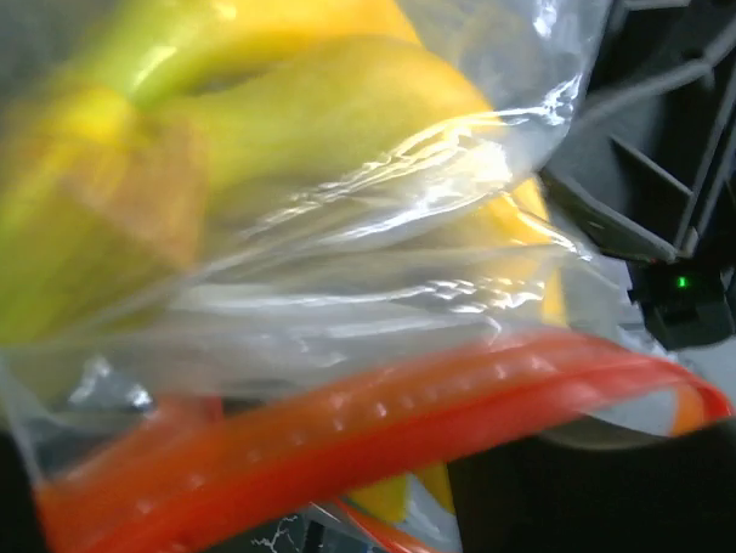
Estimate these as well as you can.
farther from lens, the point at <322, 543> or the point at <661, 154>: The point at <322, 543>.
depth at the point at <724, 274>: 27 cm.
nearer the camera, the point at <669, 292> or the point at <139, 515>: The point at <139, 515>.
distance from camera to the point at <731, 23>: 16 cm.
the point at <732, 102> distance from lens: 17 cm.
